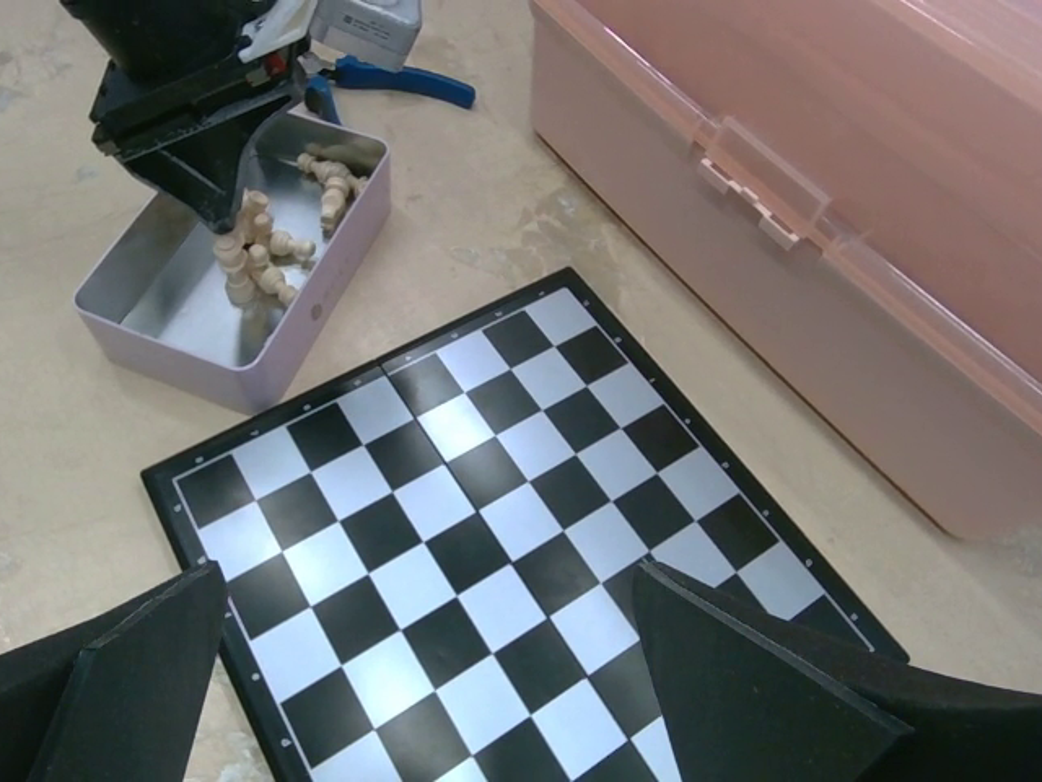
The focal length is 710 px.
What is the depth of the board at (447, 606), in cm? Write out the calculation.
Real span ≈ 28.3 cm
Opposite edges: (243, 704), (741, 466)
Span in pixels = sqrt((741 - 243)^2 + (704 - 466)^2) = 552 px
Distance = focal length * real span / span in pixels = 710 * 28.3 / 552 = 36.4 cm
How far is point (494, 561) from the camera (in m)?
0.356
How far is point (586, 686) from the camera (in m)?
0.328
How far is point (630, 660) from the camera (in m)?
0.335
